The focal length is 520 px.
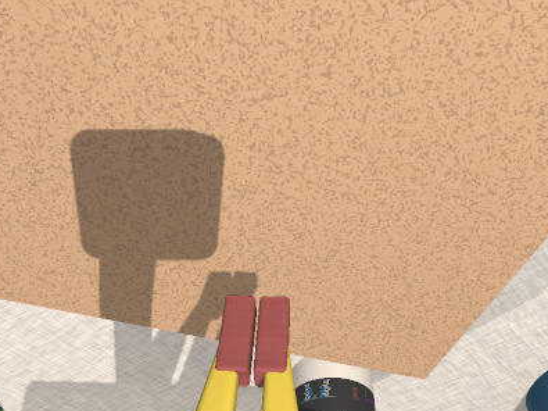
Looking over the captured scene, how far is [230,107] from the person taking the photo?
131 mm

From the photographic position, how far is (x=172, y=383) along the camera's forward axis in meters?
0.306

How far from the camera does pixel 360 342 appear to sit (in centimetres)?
19.1

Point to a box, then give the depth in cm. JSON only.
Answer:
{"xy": [260, 92], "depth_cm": 12.8}

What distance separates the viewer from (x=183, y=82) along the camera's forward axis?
0.127 m

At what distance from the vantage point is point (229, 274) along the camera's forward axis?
0.170 metres

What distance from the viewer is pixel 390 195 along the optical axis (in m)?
0.146

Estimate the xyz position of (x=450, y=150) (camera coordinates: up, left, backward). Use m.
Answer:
(0.014, -0.046, -0.135)

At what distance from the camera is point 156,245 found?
16.3 cm

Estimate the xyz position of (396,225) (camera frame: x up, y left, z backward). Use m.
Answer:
(-0.006, -0.036, -0.153)

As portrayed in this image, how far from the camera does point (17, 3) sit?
0.384 ft
